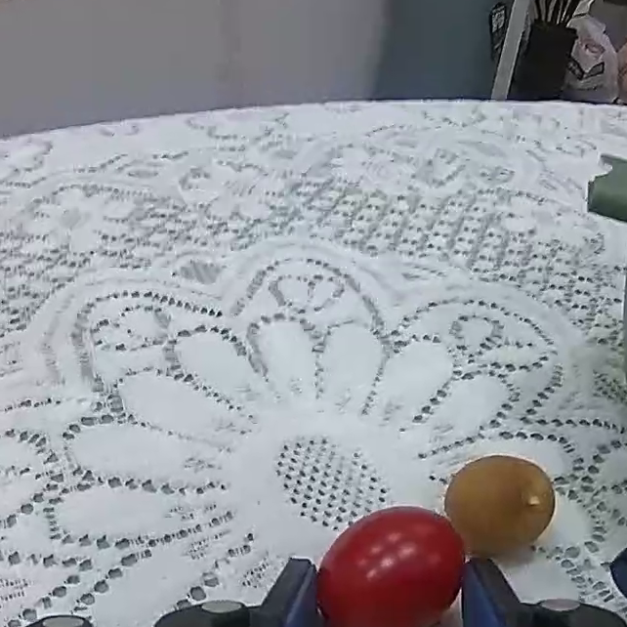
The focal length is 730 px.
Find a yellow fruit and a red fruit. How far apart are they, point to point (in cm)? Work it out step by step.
Yellow fruit: pixel (499, 502), depth ~ 18.2 cm
Red fruit: pixel (391, 572), depth ~ 14.5 cm
Offset in the image plane ~ 2.9 cm
Depth offset = 18.2 - 14.5 = 3.7 cm
Straight-line distance = sqrt(offset in the image plane**2 + depth offset**2) = sqrt(2.9**2 + 3.7**2) = 4.7 cm
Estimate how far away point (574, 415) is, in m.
0.242
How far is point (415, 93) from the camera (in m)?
1.406
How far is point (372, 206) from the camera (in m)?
0.331
